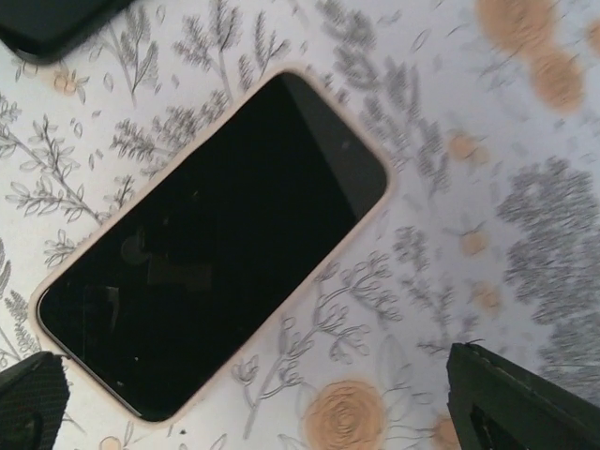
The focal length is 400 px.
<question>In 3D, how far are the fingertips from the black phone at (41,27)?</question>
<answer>That's about 15.4 cm.</answer>
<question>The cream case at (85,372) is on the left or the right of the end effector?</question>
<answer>left</answer>
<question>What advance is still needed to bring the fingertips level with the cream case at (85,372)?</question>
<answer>Estimated 4.1 cm.</answer>
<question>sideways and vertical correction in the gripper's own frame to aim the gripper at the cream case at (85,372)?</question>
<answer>You'd move 6.6 cm to the left and 4.4 cm down.</answer>
